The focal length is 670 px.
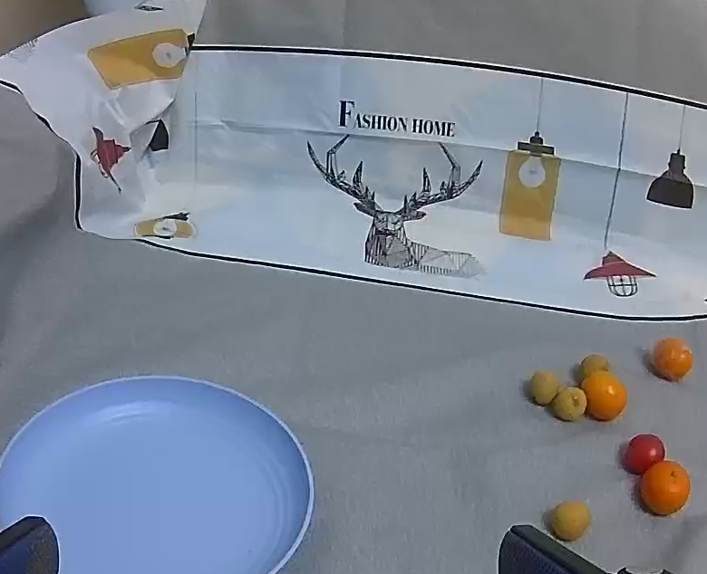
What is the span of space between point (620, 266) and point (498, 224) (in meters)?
0.143

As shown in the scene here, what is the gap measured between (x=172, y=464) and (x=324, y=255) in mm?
311

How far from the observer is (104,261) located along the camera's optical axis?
0.611 meters

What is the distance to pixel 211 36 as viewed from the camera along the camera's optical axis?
0.697 metres

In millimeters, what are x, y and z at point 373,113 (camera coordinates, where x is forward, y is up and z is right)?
(716, 187, 24)

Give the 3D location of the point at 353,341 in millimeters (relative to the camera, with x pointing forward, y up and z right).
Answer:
(559, -45, 0)

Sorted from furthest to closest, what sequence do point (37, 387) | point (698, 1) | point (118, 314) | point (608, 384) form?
point (698, 1) → point (118, 314) → point (608, 384) → point (37, 387)

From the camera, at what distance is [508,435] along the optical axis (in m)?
0.481

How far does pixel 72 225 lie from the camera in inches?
23.96

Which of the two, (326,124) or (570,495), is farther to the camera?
(326,124)

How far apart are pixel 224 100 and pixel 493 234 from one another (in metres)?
0.327

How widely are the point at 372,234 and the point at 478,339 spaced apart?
0.185 m

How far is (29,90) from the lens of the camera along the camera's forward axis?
0.567m

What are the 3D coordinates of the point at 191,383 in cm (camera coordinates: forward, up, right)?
(45.1, -6.5, -11.0)

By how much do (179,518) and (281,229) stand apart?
1.254 ft

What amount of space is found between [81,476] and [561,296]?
470 mm

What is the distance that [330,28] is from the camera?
27.16 inches

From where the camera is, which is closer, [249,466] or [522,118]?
[249,466]

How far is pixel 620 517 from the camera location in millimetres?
420

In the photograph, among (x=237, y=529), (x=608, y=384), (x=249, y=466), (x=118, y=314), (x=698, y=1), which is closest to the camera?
(x=237, y=529)

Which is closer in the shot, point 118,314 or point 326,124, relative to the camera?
point 118,314

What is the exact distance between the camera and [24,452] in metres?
0.381

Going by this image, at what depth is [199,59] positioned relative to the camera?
0.706 m
